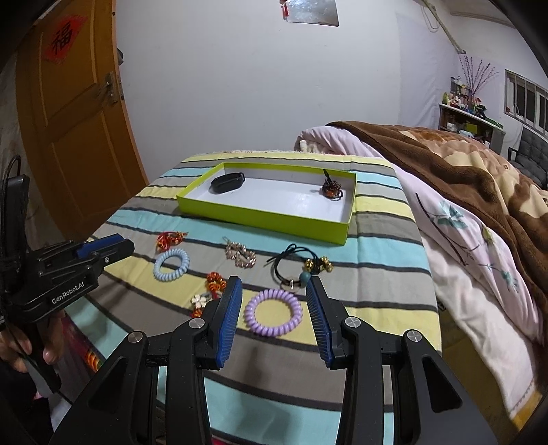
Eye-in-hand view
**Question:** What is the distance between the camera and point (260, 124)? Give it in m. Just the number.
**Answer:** 1.312

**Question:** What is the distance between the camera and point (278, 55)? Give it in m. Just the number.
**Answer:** 1.028

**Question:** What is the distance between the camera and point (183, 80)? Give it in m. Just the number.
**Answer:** 1.004

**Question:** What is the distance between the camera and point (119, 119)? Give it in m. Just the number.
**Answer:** 0.765

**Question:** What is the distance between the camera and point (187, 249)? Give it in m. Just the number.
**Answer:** 0.278

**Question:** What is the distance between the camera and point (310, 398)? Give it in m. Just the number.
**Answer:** 0.125

